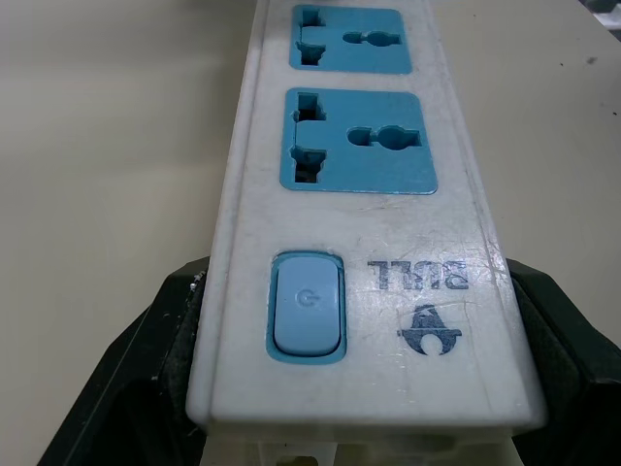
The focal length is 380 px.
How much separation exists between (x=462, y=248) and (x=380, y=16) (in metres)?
0.08

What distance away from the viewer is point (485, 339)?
6.5 cm

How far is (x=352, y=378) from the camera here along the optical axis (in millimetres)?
61

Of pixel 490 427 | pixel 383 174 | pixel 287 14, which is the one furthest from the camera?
pixel 287 14

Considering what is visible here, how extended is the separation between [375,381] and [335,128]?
0.183 feet

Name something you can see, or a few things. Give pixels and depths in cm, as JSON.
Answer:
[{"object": "blue switch", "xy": [308, 318], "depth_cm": 6.5}]

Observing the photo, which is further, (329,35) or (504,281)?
(329,35)

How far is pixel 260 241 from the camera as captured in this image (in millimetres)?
72

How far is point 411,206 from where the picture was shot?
78 millimetres

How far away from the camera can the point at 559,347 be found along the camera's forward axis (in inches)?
2.38

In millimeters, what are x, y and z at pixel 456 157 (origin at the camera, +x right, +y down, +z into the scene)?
(33, -17, 86)

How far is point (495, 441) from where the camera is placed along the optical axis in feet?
0.21

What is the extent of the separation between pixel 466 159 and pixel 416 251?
28 millimetres

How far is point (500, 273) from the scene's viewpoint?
7.1 cm

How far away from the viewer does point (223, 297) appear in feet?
0.22

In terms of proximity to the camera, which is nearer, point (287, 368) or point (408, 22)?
point (287, 368)

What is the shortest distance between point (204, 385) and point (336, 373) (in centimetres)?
2.1

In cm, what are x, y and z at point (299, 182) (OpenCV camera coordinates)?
(-0.2, -1.1, 8.4)
